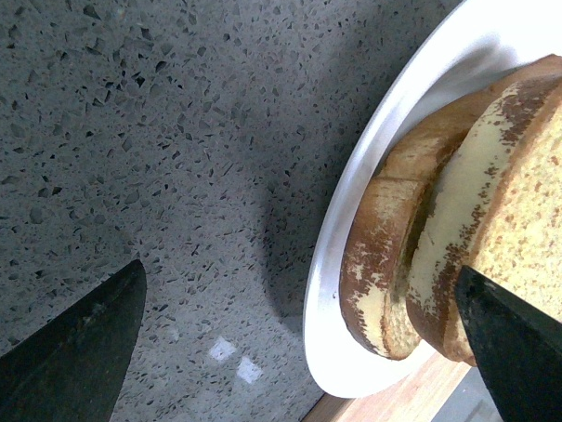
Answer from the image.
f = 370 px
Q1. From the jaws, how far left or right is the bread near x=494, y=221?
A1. Right: 5.5 cm.

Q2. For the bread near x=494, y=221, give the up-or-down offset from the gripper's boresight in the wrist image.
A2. Up: 1.2 cm.

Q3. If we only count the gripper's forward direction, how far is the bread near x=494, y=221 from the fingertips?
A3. 1.0 cm.

